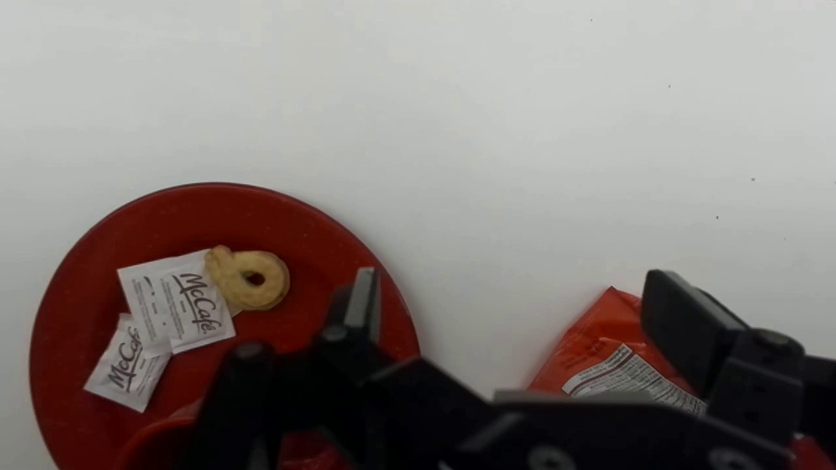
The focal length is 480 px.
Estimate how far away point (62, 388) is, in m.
0.33
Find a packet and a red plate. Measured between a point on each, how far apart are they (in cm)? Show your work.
Packet: at (128, 369), depth ~ 33.3 cm
Red plate: at (190, 217), depth ~ 31.7 cm
Gap across the image ~ 11.7 cm
Depth gap = 33.3 - 31.7 = 1.6 cm
Straight-line distance = sqrt(gap across the image**2 + depth gap**2) = sqrt(11.7**2 + 1.6**2) = 11.8 cm
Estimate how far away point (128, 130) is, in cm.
33.2
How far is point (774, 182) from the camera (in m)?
0.32
